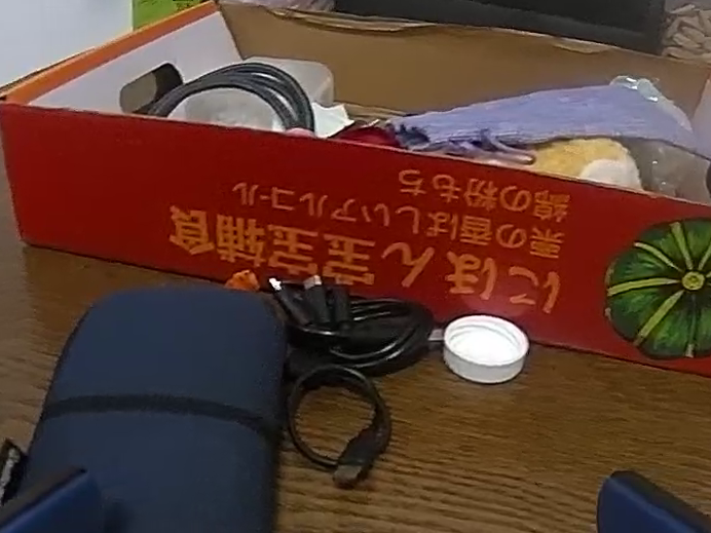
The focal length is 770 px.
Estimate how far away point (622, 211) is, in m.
0.25
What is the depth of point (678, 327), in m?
0.27
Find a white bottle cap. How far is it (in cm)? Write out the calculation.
Location: (485, 349)
Opposite edges: (442, 350), (529, 350)
Span in pixels = 529 − 442 = 87 px
Physical span ≈ 3.2 cm
Distance from the camera = focal length × physical span ÷ span in pixels = 770 × 3.2 ÷ 87 = 28.3 cm
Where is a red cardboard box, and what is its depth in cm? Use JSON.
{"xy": [402, 230], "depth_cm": 27.6}
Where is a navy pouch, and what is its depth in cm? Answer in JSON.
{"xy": [154, 458], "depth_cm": 18.8}
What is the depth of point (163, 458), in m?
0.19
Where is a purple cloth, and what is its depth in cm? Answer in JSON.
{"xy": [544, 124], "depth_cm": 30.9}
